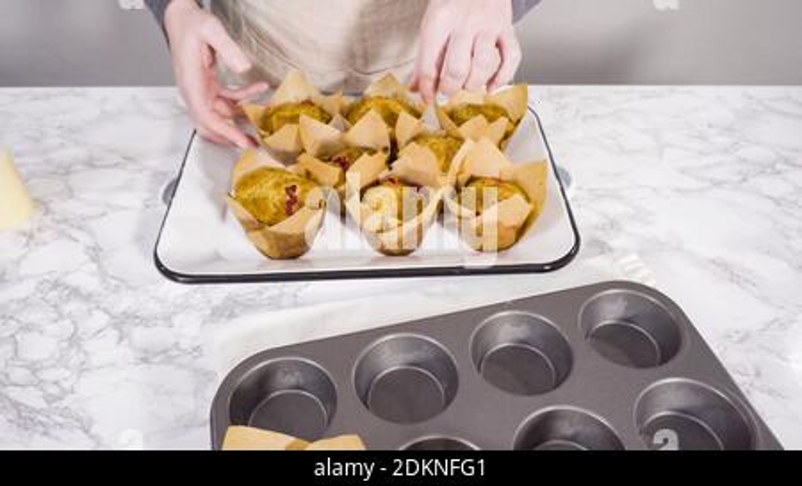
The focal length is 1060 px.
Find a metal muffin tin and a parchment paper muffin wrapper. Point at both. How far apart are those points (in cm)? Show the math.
Metal muffin tin: pixel (505, 383), depth ≈ 75.5 cm
Parchment paper muffin wrapper: pixel (284, 440), depth ≈ 67.7 cm
Gap across the image ≈ 15.1 cm
Depth gap = 75.5 − 67.7 = 7.8 cm
Distance = √(gap across the image² + depth gap²) = √(15.1² + 7.8²) = 17.0 cm
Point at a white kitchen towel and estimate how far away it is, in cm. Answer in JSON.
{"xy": [401, 305], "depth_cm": 79.9}
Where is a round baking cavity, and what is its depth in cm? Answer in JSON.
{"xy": [692, 419], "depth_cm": 73.0}
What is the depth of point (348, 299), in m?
0.810
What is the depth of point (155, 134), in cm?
100.6
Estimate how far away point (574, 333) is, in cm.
75.0
